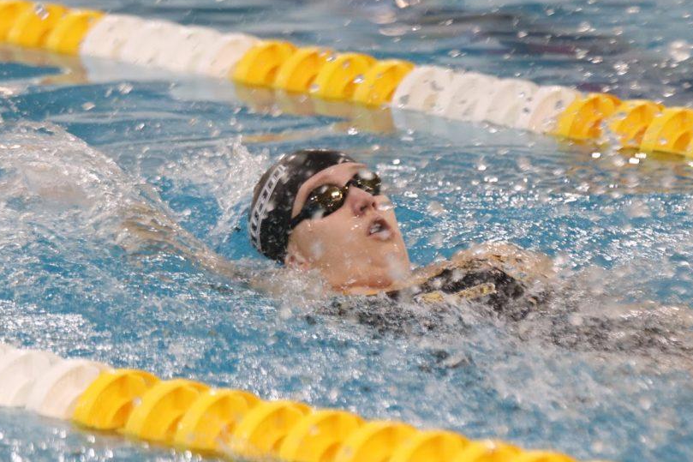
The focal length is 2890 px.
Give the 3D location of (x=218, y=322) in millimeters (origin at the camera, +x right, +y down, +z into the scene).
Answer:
(-303, 218, 6866)

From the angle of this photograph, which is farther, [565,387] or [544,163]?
[544,163]

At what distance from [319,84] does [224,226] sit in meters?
2.53

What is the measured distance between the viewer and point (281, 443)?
5.47m

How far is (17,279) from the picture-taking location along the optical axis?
290 inches

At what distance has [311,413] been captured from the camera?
561 cm

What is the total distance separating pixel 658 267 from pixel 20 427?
7.48 feet

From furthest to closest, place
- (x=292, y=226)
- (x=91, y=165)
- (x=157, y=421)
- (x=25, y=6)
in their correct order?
(x=25, y=6) → (x=91, y=165) → (x=292, y=226) → (x=157, y=421)

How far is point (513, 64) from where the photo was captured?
11.3m

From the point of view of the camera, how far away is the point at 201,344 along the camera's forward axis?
666 centimetres

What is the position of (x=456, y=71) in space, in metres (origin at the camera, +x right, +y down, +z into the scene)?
(0.41, -0.60, 10.82)

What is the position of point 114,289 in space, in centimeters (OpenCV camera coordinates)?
(-58, 15, 728)

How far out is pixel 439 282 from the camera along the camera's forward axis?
686 centimetres

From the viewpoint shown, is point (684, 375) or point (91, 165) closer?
point (684, 375)

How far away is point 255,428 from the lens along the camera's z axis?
217 inches

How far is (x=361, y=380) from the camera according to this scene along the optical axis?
618cm

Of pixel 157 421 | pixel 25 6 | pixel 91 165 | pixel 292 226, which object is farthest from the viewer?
pixel 25 6

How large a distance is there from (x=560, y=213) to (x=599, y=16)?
396cm

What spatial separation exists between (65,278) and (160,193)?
1.50m

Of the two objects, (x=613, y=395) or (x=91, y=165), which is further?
(x=91, y=165)

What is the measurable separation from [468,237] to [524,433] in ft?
8.66

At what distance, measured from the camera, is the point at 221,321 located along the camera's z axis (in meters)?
6.87

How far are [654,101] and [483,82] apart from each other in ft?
2.09
